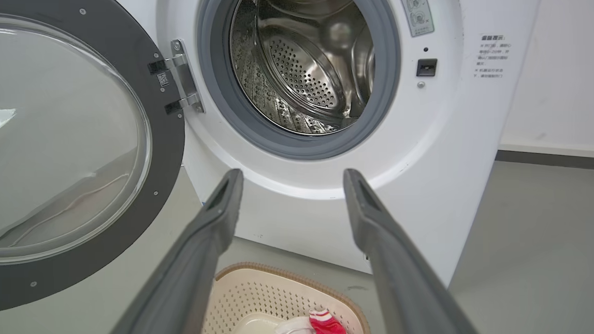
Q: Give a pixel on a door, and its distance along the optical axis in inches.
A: (163, 138), 18.2 inches
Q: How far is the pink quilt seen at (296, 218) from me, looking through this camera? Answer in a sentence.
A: I can't answer that: there isn't a pink quilt in the photo.
